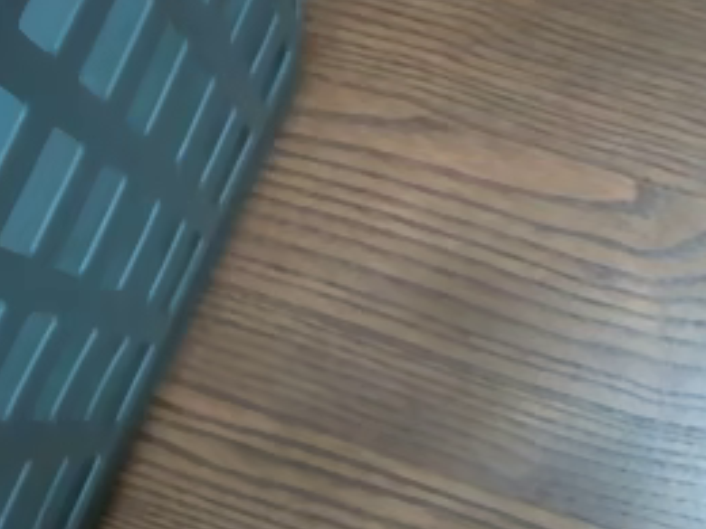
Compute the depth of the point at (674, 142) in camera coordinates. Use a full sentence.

The point at (674, 142) is at a depth of 31.0 centimetres.

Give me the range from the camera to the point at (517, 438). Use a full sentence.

The depth of the point at (517, 438) is 29.9 centimetres.

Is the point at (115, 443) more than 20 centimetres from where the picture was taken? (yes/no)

yes

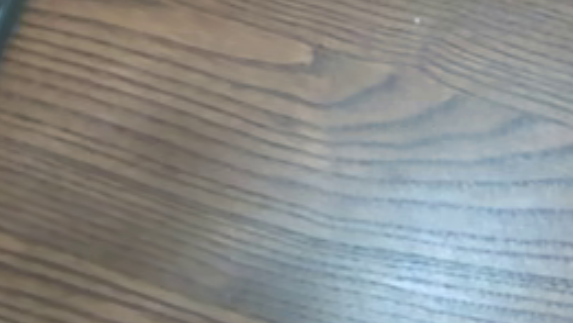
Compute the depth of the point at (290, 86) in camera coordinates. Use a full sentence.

The point at (290, 86) is at a depth of 32.0 centimetres.

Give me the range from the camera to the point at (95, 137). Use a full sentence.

The depth of the point at (95, 137) is 31.1 centimetres.

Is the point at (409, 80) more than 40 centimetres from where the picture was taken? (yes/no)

no

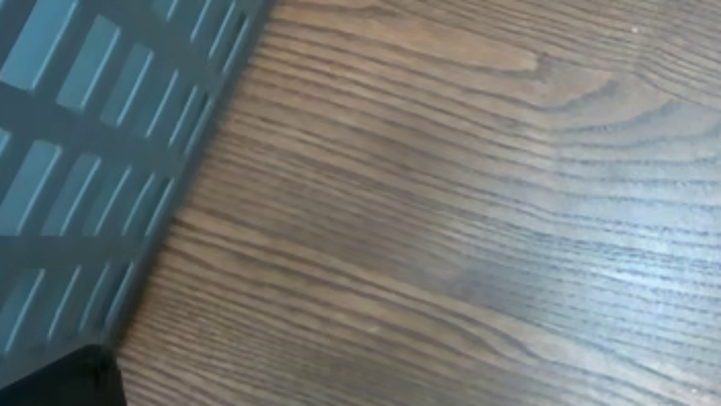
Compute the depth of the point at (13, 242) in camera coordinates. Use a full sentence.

The point at (13, 242) is at a depth of 19.5 centimetres.

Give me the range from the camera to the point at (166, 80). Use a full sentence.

The depth of the point at (166, 80) is 23.9 centimetres.

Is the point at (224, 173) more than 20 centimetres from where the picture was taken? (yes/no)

yes

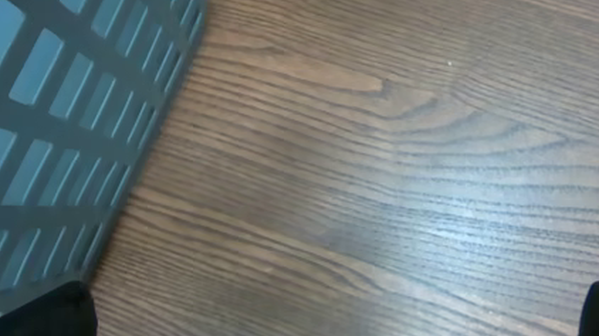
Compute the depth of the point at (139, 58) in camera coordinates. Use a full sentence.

The point at (139, 58) is at a depth of 23.0 centimetres.

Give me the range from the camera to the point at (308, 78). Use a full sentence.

The depth of the point at (308, 78) is 32.2 centimetres.

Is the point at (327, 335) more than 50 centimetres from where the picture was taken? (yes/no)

no

